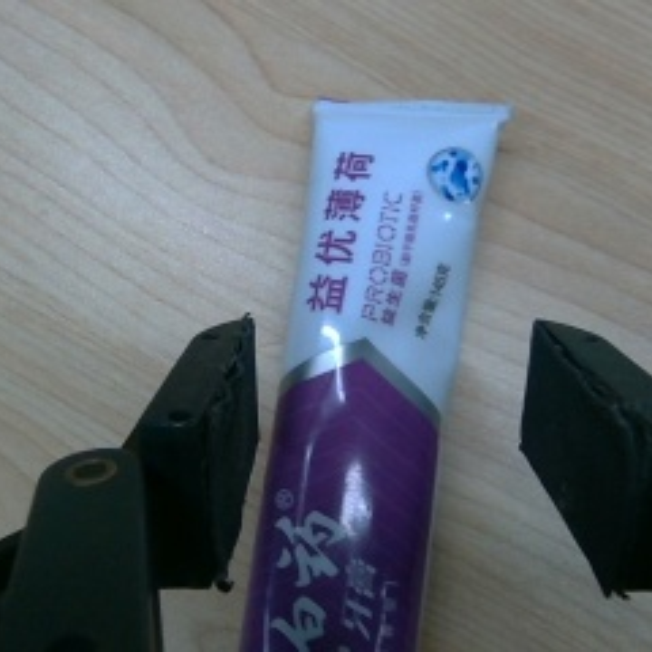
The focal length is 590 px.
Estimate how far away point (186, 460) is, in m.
0.07
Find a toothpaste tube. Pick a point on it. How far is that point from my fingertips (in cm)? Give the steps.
Where the fingertips would meet: pixel (388, 360), depth: about 11.2 cm
Toothpaste tube: pixel (403, 153), depth: about 12.9 cm
Ahead = object depth - fingertip depth = 12.9 - 11.2 = 1.7 cm
Right of the fingertips: about 0.5 cm
Down from the fingertips: about -4.4 cm
Total distance = sqrt(ahead^2 + right^2 + down^2) = sqrt(1.7^2 + 0.5^2 + (-4.4)^2) = 4.7 cm
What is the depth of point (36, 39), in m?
0.15
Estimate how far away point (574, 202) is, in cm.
14.4
